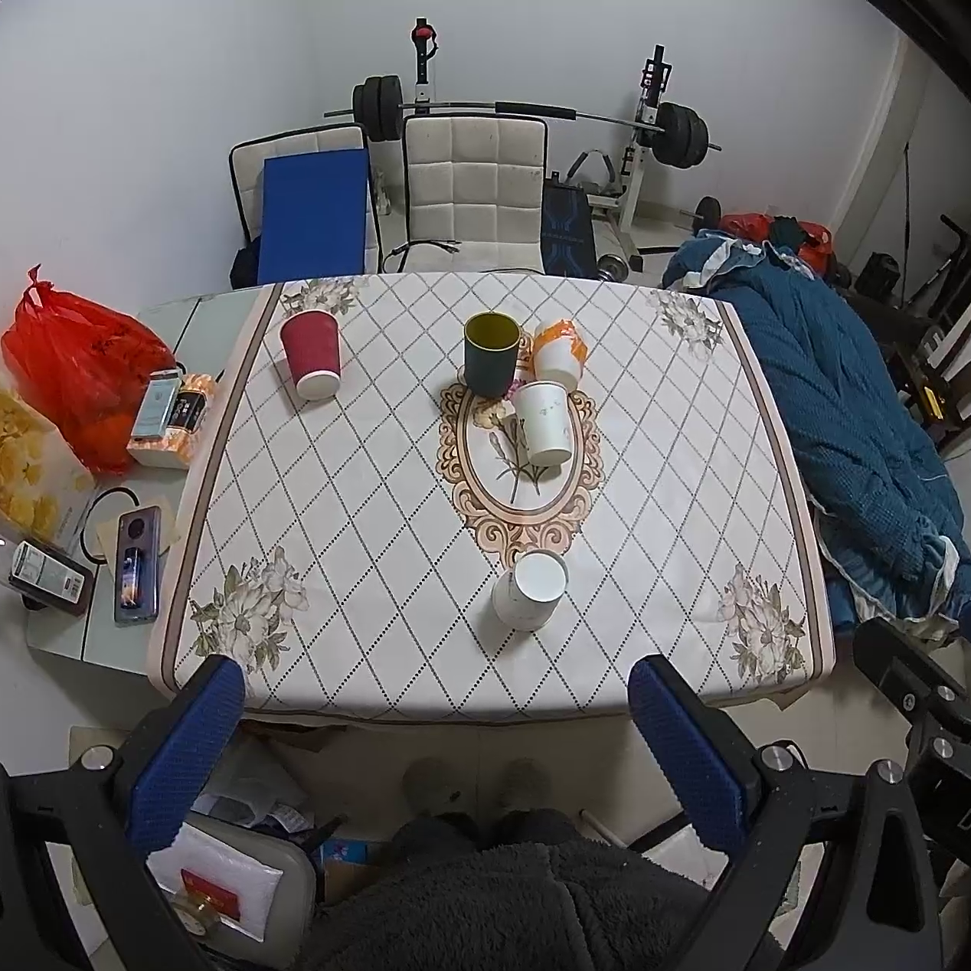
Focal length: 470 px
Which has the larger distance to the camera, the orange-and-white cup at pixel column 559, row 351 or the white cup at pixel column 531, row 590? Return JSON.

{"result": "orange-and-white cup"}

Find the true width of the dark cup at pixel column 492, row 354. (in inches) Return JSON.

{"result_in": 2.5}

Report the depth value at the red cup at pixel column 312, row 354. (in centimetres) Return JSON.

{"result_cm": 59.0}

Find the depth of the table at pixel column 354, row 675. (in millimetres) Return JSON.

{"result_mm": 482}

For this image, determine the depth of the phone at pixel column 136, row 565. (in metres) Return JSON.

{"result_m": 0.526}

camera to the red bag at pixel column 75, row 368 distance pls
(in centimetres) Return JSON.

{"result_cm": 49.5}

